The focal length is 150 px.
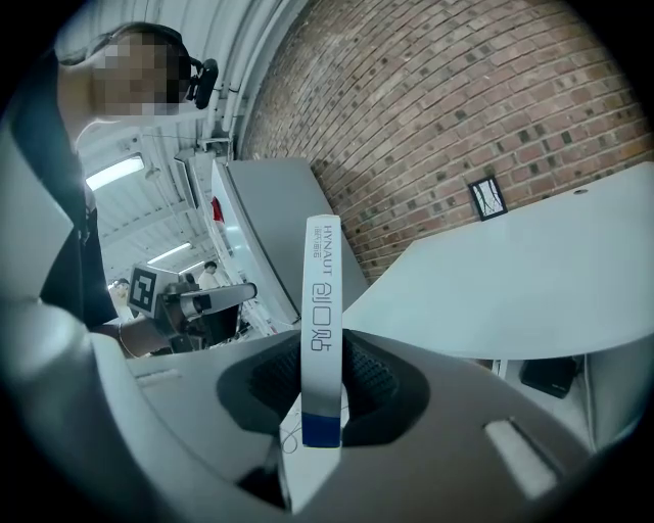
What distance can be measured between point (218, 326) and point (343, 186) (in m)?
0.898

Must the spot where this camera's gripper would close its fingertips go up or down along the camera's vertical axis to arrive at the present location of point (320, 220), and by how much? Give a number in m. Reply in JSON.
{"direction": "up", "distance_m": 0.076}

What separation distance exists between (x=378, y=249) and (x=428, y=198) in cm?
40.2

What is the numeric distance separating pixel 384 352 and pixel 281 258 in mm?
664

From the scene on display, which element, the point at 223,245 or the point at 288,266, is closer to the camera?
the point at 288,266

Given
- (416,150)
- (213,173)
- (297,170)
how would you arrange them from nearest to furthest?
1. (416,150)
2. (213,173)
3. (297,170)

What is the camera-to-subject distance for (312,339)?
8.3 centimetres

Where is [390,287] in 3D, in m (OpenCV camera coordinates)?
(0.178, 0.094, 0.410)

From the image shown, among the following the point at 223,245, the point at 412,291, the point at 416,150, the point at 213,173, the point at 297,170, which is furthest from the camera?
the point at 223,245

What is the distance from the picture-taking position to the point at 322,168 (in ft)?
3.058

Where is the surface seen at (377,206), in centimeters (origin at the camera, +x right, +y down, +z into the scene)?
(26.8, -25.3, 78.7)

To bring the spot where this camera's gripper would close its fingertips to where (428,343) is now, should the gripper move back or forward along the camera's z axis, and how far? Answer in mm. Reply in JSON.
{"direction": "forward", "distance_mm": 74}

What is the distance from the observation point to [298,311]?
67.2 centimetres

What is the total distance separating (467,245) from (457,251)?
44mm

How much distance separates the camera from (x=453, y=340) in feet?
0.524

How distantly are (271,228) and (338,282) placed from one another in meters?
0.664

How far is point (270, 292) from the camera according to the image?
663 millimetres

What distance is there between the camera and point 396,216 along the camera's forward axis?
734 millimetres

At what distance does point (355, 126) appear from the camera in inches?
26.05

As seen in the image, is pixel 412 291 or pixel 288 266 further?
pixel 288 266

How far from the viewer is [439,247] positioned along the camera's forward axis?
1.558 ft

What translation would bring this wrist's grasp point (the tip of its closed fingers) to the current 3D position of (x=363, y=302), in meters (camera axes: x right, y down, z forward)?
(0.105, 0.081, 0.300)

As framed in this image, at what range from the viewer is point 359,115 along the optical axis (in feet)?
2.029

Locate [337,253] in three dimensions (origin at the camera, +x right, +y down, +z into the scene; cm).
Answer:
(0.7, 0.0, 9.9)

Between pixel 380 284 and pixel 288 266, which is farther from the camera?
pixel 288 266

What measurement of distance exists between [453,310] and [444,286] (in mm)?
85

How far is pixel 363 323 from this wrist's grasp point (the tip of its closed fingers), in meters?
0.245
